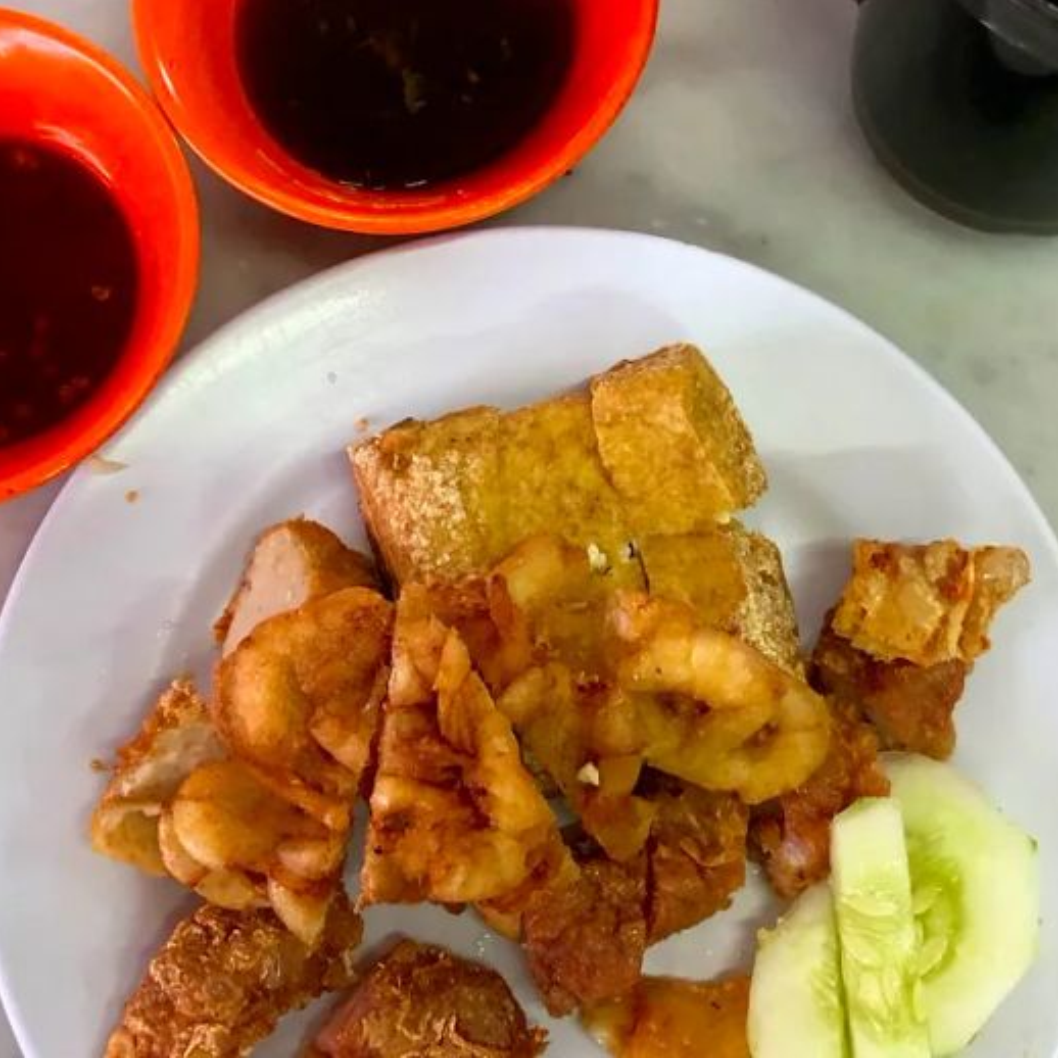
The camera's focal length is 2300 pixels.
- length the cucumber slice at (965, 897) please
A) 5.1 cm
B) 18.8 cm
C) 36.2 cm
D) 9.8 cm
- A
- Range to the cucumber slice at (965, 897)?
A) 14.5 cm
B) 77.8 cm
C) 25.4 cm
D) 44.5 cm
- D
